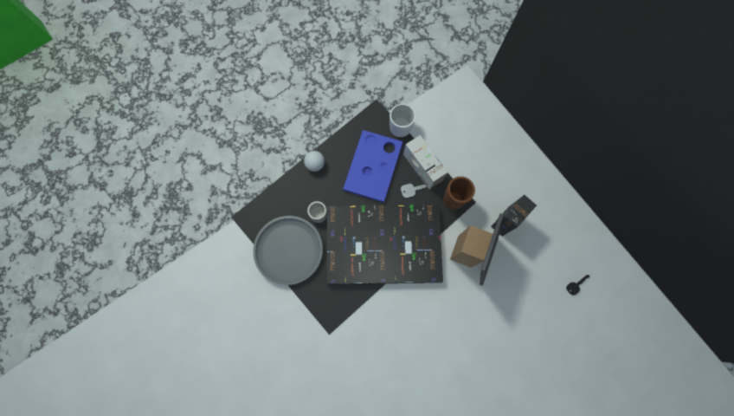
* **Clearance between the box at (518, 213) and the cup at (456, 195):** 6.5 cm
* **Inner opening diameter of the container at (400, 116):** 4.6 cm
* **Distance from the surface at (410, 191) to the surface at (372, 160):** 10.1 cm
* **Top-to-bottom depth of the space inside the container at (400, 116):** 5.5 cm
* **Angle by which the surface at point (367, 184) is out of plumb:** 90°
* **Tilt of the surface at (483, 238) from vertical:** 90°
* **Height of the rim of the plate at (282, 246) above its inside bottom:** 1.1 cm
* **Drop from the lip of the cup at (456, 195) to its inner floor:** 7.8 cm
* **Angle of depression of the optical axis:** 77°
